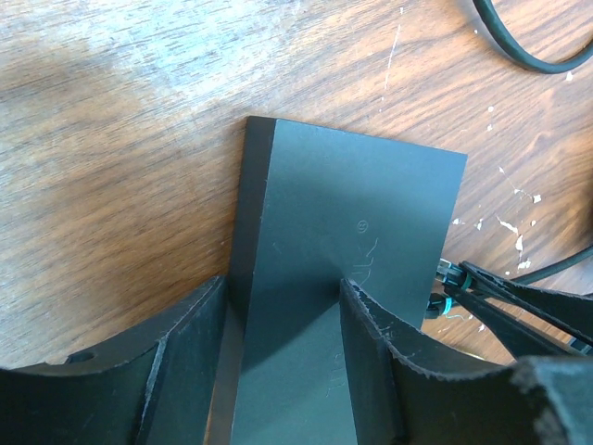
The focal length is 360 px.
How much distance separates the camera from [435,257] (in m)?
0.18

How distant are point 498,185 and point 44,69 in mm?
241

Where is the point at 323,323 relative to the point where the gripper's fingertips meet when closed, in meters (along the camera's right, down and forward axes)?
(0.017, 0.017, 0.004)

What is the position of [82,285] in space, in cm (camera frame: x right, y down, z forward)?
(-7.7, 2.1, 12.5)

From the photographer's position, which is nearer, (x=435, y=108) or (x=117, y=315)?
(x=117, y=315)

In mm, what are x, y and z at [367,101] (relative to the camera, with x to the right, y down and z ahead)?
(29, -56, 162)

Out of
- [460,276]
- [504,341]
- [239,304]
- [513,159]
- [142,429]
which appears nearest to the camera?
[142,429]

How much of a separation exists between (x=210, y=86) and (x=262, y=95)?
20 millimetres

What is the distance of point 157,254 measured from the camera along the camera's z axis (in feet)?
0.44

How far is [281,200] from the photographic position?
0.12 metres

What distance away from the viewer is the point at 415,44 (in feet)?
0.55

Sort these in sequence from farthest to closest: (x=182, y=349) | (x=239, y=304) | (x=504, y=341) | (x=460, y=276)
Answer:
(x=460, y=276)
(x=504, y=341)
(x=239, y=304)
(x=182, y=349)

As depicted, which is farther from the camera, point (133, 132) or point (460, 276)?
point (460, 276)

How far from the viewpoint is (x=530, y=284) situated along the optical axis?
300 mm

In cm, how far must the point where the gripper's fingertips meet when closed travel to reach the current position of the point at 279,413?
5.8

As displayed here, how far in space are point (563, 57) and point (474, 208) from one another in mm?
113

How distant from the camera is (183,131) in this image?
0.415ft

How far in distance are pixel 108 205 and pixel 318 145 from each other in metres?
0.07

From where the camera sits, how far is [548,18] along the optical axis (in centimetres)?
20.9

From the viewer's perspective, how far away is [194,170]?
132 mm

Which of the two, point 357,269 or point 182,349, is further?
point 357,269

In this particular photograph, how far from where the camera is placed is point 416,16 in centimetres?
16.2

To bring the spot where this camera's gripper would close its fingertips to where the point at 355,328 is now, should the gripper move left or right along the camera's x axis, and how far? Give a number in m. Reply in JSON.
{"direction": "right", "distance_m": 0.024}

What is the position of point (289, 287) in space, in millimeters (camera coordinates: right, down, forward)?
(-5, 24, 138)

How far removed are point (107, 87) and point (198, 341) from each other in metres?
0.08

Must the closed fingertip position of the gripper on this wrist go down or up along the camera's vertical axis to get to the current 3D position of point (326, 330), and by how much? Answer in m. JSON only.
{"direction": "down", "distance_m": 0.020}

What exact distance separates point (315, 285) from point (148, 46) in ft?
0.33
